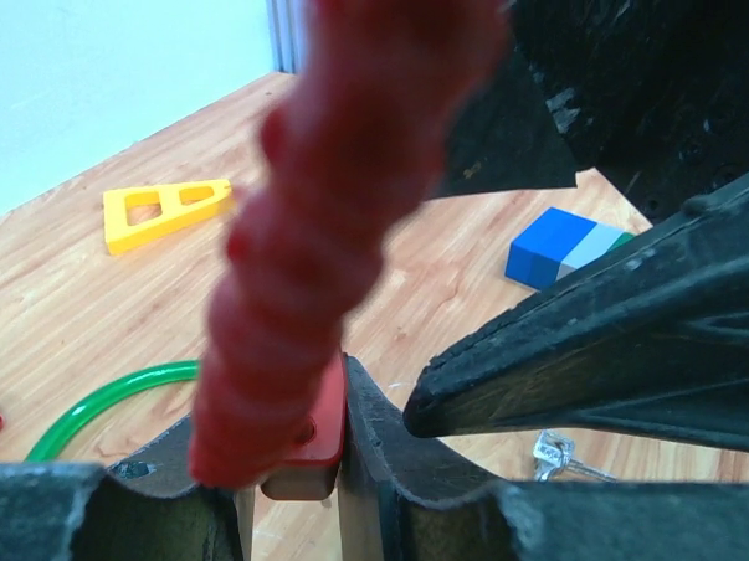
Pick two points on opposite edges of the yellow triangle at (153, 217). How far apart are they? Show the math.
Real size ≈ 11.0 cm
Endpoints: (105, 222), (223, 211)
Size in the image = sqrt((223 - 105)^2 + (222 - 211)^2) = 119 px
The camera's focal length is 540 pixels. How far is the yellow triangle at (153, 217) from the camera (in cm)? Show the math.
Depth = focal length * real size / size in the image = 540 * 11.0 / 119 = 49.9 cm
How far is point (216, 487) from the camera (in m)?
0.068
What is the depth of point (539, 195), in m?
0.497
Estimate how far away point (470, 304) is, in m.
0.396
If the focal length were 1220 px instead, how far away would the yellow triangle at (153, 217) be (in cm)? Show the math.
Depth = focal length * real size / size in the image = 1220 * 11.0 / 119 = 112.8 cm
